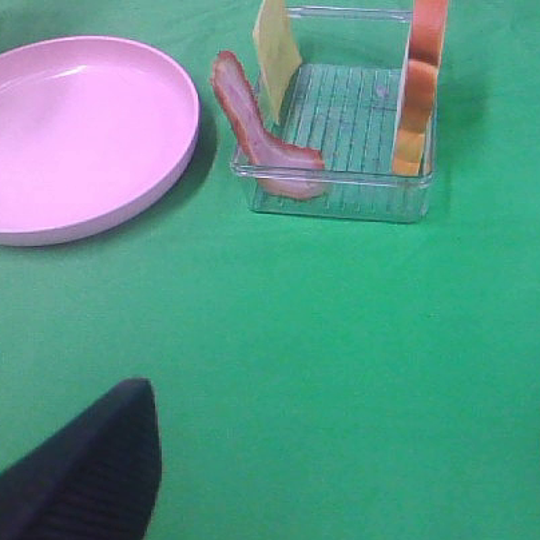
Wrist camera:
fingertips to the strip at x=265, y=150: 35.1 cm.
